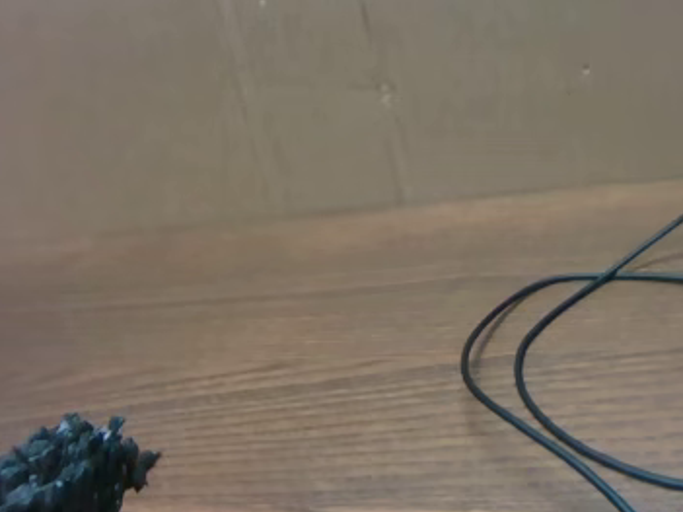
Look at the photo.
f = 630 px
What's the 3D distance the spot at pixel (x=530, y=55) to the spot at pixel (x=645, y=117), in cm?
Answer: Around 12.1 centimeters, point to point.
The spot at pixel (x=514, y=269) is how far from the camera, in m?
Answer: About 0.488 meters.
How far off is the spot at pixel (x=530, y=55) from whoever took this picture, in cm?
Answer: That's 54.9 centimeters.
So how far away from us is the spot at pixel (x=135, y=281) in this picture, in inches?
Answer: Close to 25.6 inches.
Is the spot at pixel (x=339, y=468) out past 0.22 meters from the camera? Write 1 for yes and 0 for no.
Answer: 1
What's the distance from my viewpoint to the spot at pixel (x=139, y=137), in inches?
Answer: It's roughly 28.2 inches from the lens.
